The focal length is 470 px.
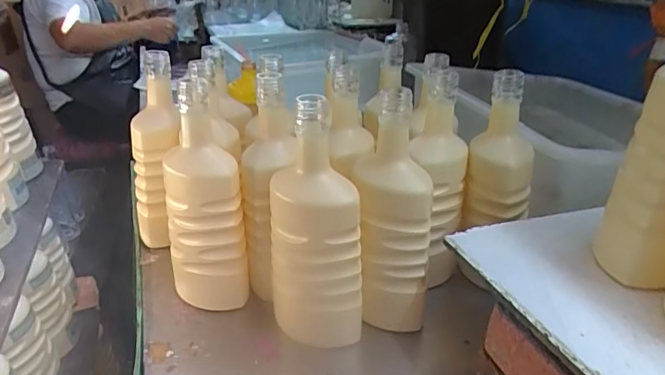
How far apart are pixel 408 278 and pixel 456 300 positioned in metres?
0.108

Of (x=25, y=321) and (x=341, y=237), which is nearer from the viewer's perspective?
(x=341, y=237)

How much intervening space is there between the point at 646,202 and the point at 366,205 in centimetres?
23.3

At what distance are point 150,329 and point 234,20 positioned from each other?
649 mm

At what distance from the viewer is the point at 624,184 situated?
0.404m

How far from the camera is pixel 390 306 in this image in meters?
0.499

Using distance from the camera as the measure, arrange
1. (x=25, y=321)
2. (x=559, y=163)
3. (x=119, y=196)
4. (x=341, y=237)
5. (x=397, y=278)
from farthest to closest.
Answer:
(x=119, y=196) > (x=25, y=321) > (x=559, y=163) > (x=397, y=278) > (x=341, y=237)

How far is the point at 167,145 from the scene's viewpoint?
55.7cm

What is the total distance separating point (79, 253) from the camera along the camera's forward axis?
4.439 ft

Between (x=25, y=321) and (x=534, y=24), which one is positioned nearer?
(x=25, y=321)

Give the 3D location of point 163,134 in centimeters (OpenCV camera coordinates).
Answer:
(-20.1, -6.3, 56.1)

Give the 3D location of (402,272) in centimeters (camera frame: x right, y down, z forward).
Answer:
(7.2, 8.7, 48.0)

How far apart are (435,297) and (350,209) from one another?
0.702ft

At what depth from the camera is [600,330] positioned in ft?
1.141

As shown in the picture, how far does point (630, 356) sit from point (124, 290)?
1.302 m

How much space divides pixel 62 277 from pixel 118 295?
0.565m

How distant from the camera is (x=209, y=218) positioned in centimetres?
49.0

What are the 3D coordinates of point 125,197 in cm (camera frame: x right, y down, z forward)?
(-56.8, 2.8, 129.2)

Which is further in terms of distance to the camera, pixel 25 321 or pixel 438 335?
pixel 25 321

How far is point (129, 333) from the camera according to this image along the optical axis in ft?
4.448

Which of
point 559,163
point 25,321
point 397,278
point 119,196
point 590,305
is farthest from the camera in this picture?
point 119,196

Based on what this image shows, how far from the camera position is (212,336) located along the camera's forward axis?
50.8cm

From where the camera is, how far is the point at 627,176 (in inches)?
15.80
